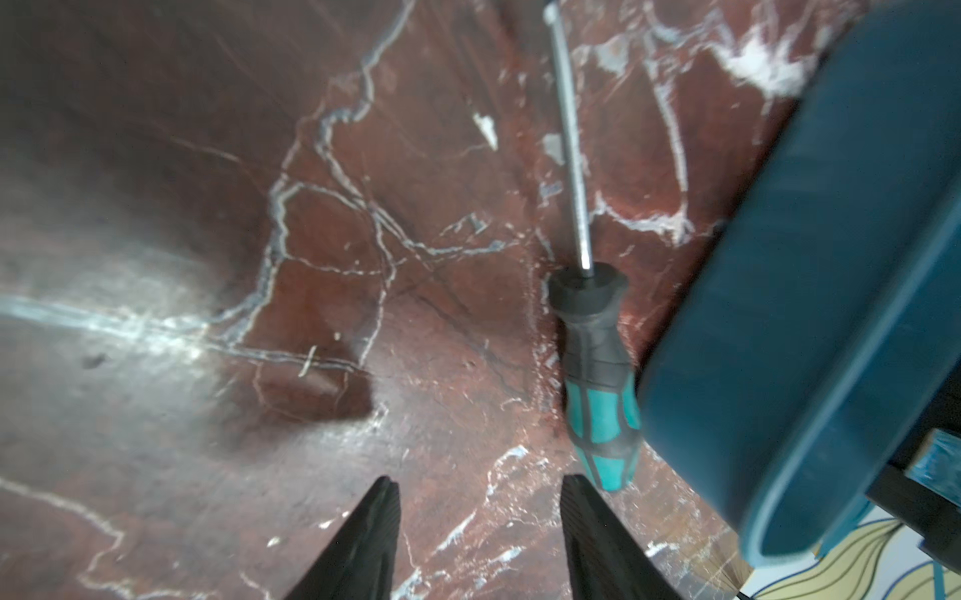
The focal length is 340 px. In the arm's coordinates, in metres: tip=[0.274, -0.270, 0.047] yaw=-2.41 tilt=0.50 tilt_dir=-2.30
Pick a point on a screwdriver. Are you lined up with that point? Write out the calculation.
Screwdriver: at (598, 359)
Spot straight below the gripper: (436, 415)
Offset right in the image ≈ 0.052 m
Offset up in the image ≈ 0.019 m
Image right, in the arm's axes = (cos(yaw), sin(yaw)) = (cos(-2.41), sin(-2.41)) = (-0.744, -0.668)
Image up, in the arm's axes = (-sin(yaw), cos(yaw)) = (0.668, -0.744)
Move = offset right × image right + offset up × image up = 0.052 × (-0.744, -0.668) + 0.019 × (0.668, -0.744) = (-0.026, -0.049) m
New position = tip + move = (0.274, -0.270) + (-0.026, -0.049) = (0.248, -0.319) m
Length of the move = √((-0.026)² + (-0.049)²) = 0.055 m
Lined up (within 0.02 m)? 0.055 ≥ 0.02, so no
